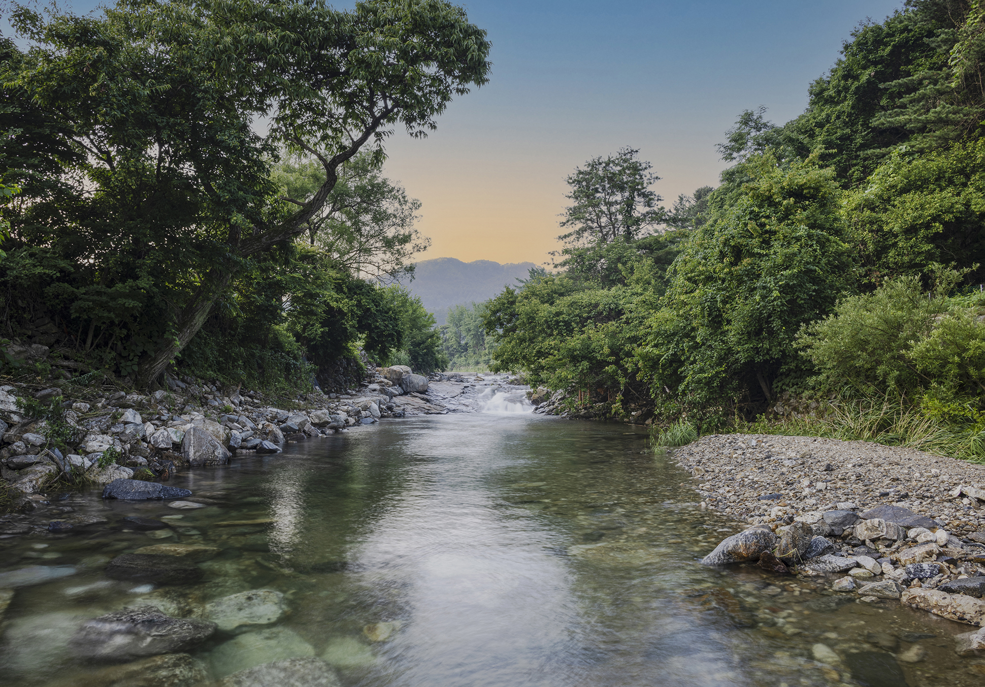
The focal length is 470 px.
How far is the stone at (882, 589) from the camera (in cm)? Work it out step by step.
Opposite edges: (859, 589), (902, 591)
Real size ≈ 35.4 cm
Size in the image = √((902 - 859)² + (591 - 589)²) = 43 px
Depth = focal length · real size / size in the image = 470 · 35.4 / 43 = 386.9 cm
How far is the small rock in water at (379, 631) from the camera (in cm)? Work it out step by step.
Opposite edges: (363, 628), (400, 626)
Real size ≈ 28.5 cm
Size in the image = √((400 - 363)² + (628 - 626)²) = 37 px
Depth = focal length · real size / size in the image = 470 · 28.5 / 37 = 362.0 cm
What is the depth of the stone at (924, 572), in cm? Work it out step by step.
Opposite edges: (905, 571), (939, 570)
Real size ≈ 28.4 cm
Size in the image = √((939 - 905)² + (571 - 570)²) = 34 px
Depth = focal length · real size / size in the image = 470 · 28.4 / 34 = 392.6 cm
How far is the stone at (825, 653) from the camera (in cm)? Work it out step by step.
Opposite edges: (811, 649), (840, 661)
Real size ≈ 20.8 cm
Size in the image = √((840 - 811)² + (661 - 649)²) = 31 px
Depth = focal length · real size / size in the image = 470 · 20.8 / 31 = 315.4 cm
